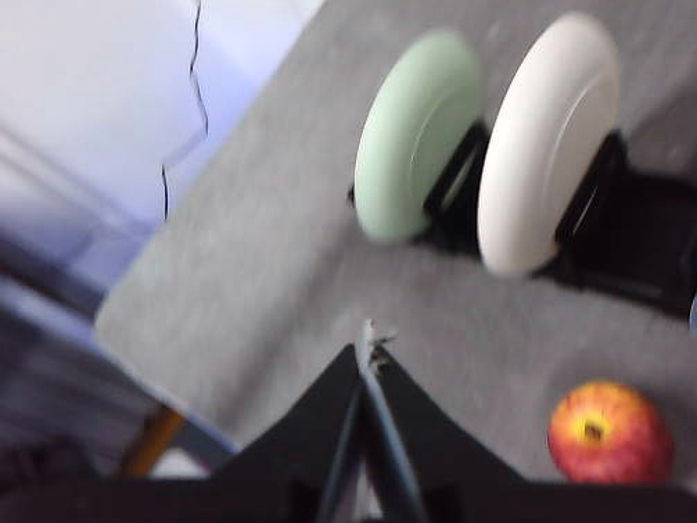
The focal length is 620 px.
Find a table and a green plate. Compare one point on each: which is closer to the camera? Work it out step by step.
Table: at (273, 311), depth ≈ 71.6 cm
Green plate: at (417, 132), depth ≈ 51.2 cm
Comparison: 51.2 < 71.6
Closer: green plate
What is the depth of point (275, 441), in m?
0.089
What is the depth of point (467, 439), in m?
0.091
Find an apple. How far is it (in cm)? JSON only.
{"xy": [607, 433], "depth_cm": 38.1}
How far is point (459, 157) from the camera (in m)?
0.609
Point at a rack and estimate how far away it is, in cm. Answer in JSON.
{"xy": [646, 221], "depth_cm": 51.2}
